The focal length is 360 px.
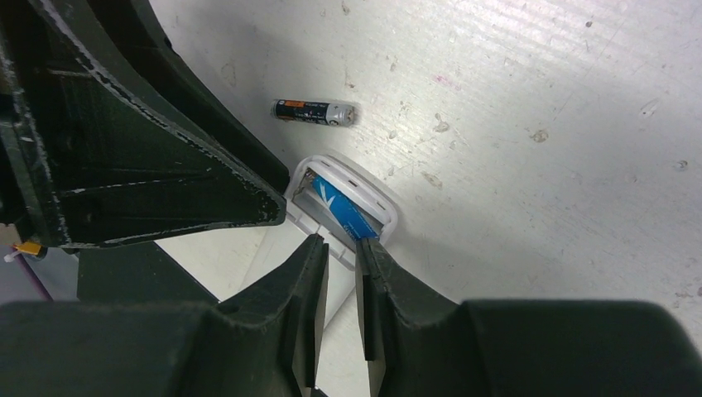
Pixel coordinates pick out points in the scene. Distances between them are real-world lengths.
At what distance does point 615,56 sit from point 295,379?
0.138m

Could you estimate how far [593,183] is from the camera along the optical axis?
13.0 centimetres

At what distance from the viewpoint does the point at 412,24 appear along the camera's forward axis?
14.4cm

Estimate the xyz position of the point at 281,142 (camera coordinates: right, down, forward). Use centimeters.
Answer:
(-3.5, -2.9, 18.9)

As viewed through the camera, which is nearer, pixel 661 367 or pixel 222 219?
pixel 661 367

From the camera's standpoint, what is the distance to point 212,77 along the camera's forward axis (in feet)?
0.652

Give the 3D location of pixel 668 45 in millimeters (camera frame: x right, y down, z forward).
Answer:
(100, -48, 111)

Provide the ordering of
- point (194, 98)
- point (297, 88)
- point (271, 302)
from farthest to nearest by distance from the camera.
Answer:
point (297, 88) > point (194, 98) > point (271, 302)

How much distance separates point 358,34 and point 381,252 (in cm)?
9.6

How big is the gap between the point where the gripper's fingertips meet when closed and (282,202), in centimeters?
3.1

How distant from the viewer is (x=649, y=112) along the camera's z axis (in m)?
0.117

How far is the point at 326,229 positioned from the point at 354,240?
0.053 feet

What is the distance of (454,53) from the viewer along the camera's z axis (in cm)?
14.0

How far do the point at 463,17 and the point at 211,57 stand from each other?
0.133 metres

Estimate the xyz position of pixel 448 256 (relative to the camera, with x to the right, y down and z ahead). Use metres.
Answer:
(0.045, 0.027, 0.163)

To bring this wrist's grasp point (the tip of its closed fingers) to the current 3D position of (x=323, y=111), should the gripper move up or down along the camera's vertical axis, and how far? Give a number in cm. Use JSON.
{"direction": "up", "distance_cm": 5.7}

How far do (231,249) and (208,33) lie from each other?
0.127m

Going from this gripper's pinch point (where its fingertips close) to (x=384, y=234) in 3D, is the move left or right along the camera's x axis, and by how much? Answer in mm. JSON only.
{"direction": "right", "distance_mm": 20}

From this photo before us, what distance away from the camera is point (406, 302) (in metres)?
0.079

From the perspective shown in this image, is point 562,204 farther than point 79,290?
No

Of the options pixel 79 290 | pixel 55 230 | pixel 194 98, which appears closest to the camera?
pixel 55 230

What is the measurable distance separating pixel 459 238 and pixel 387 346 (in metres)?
0.100

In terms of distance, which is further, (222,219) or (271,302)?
(222,219)

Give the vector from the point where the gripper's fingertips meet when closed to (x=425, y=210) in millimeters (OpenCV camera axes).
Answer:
(38, -13, 13)

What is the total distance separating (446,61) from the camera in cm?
14.2

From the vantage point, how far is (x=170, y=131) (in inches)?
4.92

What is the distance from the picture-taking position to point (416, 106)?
152 mm
